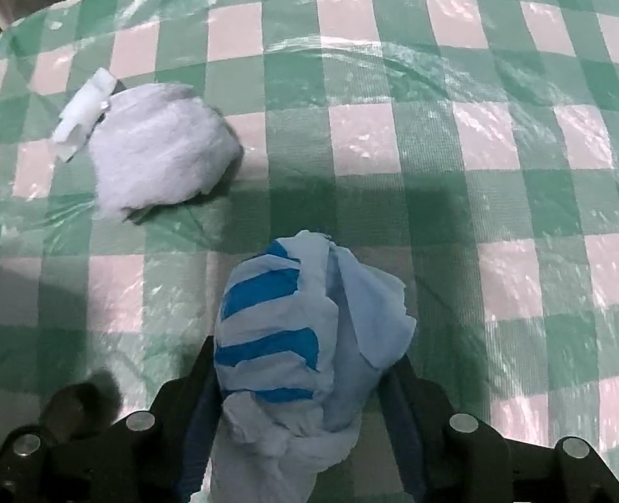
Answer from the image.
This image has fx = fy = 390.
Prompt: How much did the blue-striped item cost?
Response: Can't tell from the photo

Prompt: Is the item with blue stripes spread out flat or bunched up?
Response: Bunched up

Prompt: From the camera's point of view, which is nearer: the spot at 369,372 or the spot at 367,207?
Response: The spot at 369,372.

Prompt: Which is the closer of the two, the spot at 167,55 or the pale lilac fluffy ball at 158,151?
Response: The pale lilac fluffy ball at 158,151.

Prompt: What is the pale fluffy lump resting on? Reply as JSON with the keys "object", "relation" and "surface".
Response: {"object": "pale fluffy lump", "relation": "on", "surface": "green-and-white checked plastic cloth"}

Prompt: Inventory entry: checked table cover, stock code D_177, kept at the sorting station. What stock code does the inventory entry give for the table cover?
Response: D_177

